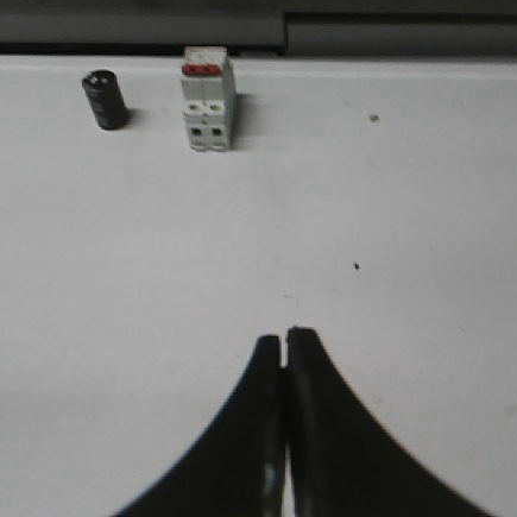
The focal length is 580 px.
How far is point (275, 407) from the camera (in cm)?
8.7
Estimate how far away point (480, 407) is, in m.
0.366
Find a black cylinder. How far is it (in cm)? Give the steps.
Location: (101, 86)
Edges: (95, 71), (117, 128)
Apparent span = √((117 − 95)² + (128 − 71)²) = 61 px
Actual span ≈ 5.2 cm
Distance = focal length × actual span ÷ apparent span = 580 × 5.2 ÷ 61 = 49.4 cm
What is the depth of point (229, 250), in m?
0.450
